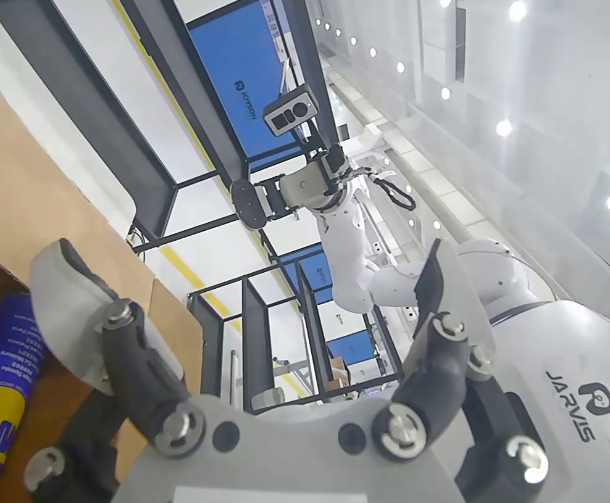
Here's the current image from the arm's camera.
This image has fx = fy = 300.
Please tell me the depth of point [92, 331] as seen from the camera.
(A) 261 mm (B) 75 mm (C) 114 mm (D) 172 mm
B
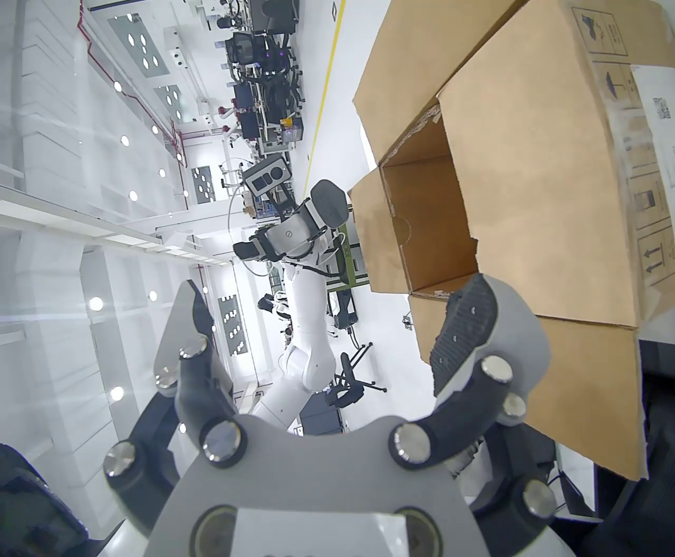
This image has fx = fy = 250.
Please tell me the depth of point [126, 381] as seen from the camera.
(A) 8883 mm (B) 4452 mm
B
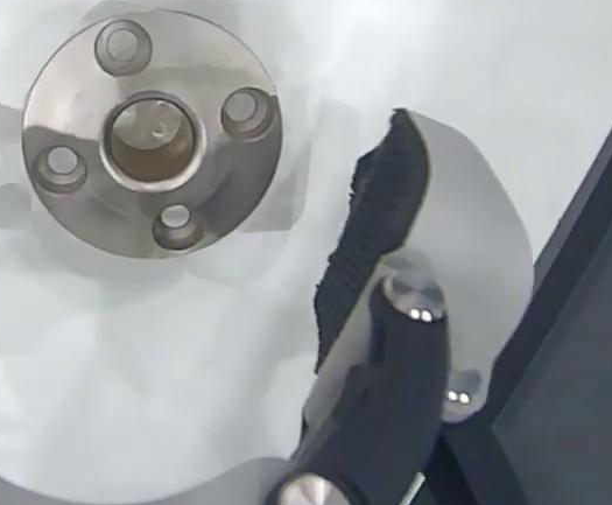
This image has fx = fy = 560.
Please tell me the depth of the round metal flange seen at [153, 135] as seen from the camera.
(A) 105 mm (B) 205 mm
A
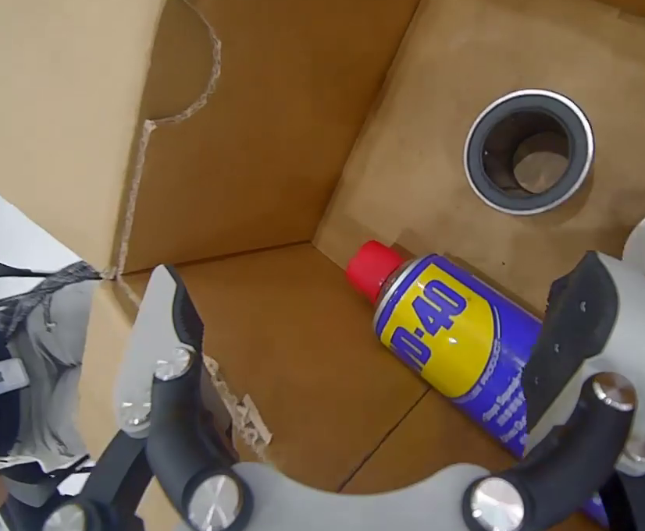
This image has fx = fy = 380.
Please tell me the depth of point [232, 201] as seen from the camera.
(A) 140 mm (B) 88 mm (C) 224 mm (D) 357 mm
C
